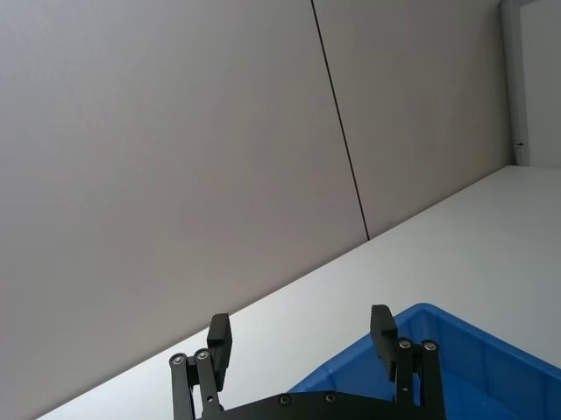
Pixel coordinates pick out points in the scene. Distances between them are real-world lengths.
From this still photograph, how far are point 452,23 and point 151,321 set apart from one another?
74.6 centimetres

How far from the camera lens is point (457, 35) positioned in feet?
2.190

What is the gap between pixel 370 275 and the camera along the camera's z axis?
1.764ft

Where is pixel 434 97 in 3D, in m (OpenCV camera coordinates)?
(0.296, -0.209, 0.666)

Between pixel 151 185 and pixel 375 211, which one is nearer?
pixel 151 185

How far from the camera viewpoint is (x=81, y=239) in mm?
432

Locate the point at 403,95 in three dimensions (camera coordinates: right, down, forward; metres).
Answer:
(0.224, -0.201, 0.633)

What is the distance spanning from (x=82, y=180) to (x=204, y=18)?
26.6 cm

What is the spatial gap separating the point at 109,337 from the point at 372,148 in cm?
51.0

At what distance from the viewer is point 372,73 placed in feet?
1.958

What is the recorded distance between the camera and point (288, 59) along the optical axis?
0.525 m

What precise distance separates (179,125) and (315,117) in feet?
0.710

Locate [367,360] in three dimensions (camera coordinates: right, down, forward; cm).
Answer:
(7.7, 14.0, 30.8)

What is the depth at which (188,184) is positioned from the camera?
0.485 m

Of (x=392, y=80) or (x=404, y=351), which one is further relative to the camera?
(x=392, y=80)

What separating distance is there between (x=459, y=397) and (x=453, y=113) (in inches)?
22.12

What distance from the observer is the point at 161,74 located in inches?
17.71

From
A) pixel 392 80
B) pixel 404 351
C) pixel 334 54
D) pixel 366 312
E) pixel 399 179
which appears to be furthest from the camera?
pixel 399 179

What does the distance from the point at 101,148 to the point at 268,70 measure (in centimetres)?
25.8

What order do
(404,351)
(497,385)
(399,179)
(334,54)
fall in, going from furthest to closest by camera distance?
(399,179) → (334,54) → (497,385) → (404,351)

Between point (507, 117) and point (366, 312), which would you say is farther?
point (507, 117)

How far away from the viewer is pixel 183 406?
13.8cm

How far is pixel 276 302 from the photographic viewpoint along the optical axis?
537 mm
